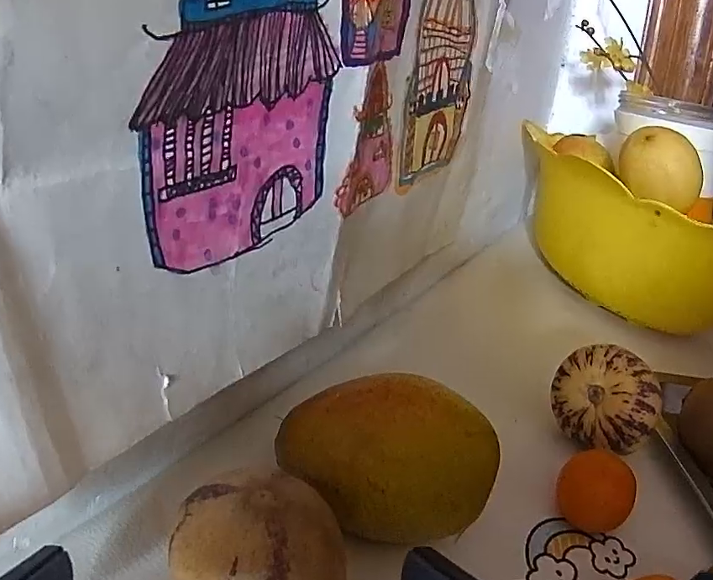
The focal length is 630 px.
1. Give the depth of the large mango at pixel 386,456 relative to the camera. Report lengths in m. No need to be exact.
Seen from the camera, the large mango at pixel 386,456 lies at a depth of 0.17 m.
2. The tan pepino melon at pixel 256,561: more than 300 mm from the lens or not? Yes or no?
no
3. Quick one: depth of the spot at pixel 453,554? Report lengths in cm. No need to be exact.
The depth of the spot at pixel 453,554 is 20 cm.
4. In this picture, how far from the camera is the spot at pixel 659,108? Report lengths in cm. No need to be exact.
Looking through the camera, the spot at pixel 659,108 is about 37 cm away.
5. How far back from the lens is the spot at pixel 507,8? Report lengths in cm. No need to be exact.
The spot at pixel 507,8 sits 34 cm from the camera.
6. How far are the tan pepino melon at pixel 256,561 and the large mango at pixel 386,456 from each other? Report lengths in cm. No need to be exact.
The 3D distance between the tan pepino melon at pixel 256,561 and the large mango at pixel 386,456 comes to 5 cm.
